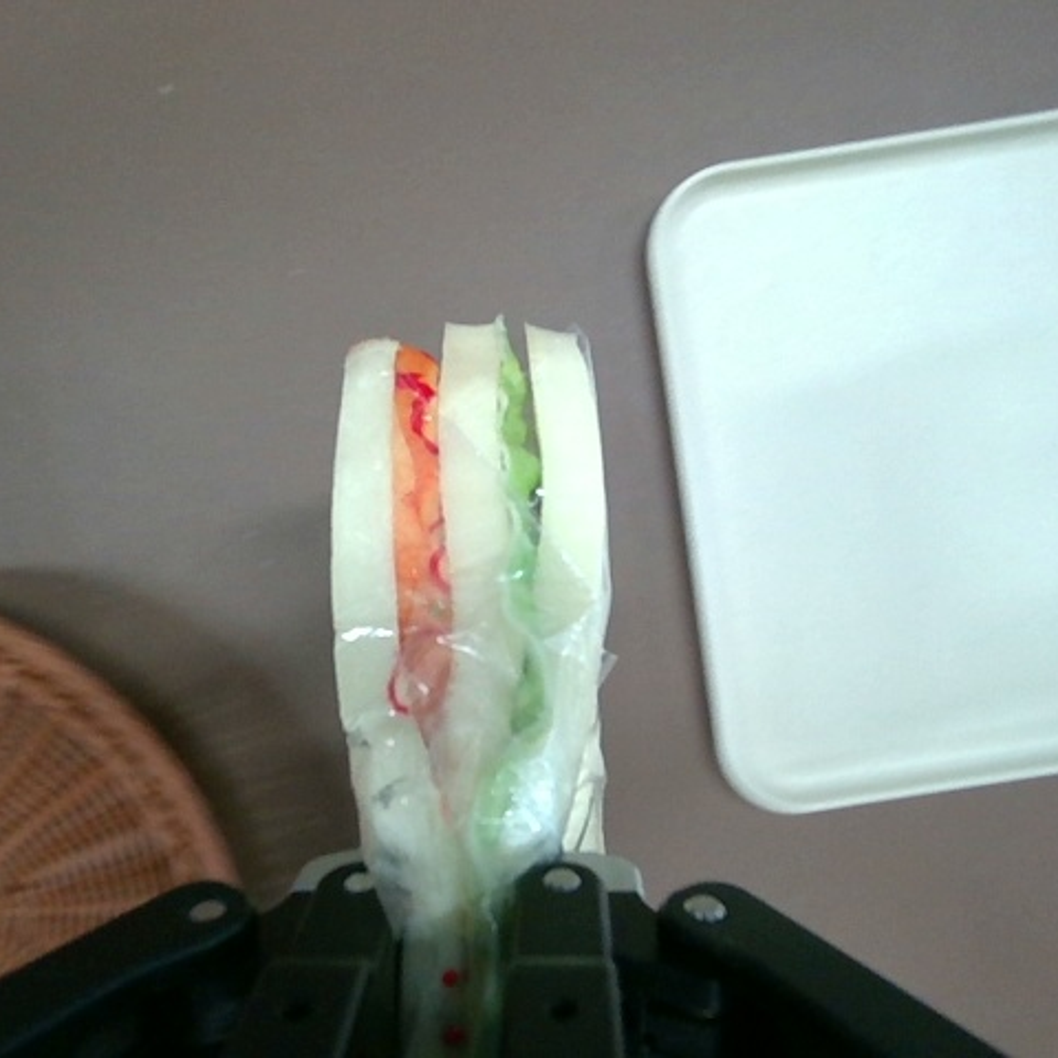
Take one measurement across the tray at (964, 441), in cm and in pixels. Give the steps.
Physical size ≈ 27.0 cm
Opposite edges: (941, 130), (1033, 776)
Size in pixels = √((1033 - 941)² + (776 - 130)²) = 653 px
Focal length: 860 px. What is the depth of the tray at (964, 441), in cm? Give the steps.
Depth = focal length · physical size / size in pixels = 860 · 27.0 / 653 = 35.6 cm
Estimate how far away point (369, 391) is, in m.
0.165
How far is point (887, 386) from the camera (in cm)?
34.9
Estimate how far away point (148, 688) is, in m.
0.365
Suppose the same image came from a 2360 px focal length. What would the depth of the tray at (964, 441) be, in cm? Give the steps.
Depth = focal length · physical size / size in pixels = 2360 · 27.0 / 653 = 97.6 cm
